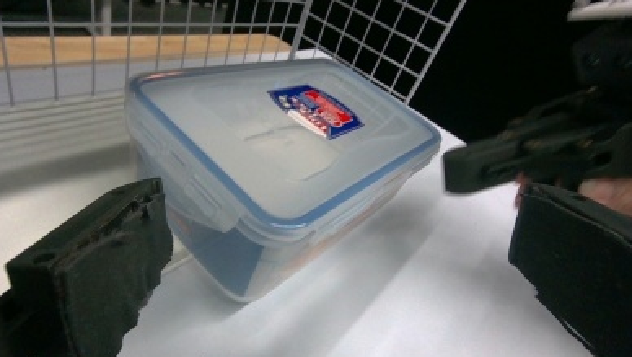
hey which is further back, the surface at (539, 56) or the surface at (324, 282)
A: the surface at (539, 56)
B: the surface at (324, 282)
A
The surface at (274, 230) to the surface at (114, 300), how far?
A: 0.080m
B: 0.053m
C: 0.121m
D: 0.183m
A
Estimate the camera's range to the surface at (274, 230).
A: 0.094m
B: 0.062m
C: 0.141m
D: 0.211m
C
The surface at (114, 300) or the surface at (321, 85): which one is nearer the camera?
A: the surface at (321, 85)
B: the surface at (114, 300)
B
Is the surface at (381, 165) less than 0.5m out from the lens?
A: No
B: Yes
B
Can you tell how far the surface at (101, 150) is from the camera?
A: 0.145m
B: 0.224m
B
Estimate how far the surface at (321, 85) lies from the surface at (101, 150) in the physical scene.
A: 0.265m
B: 0.458m
C: 0.153m
C
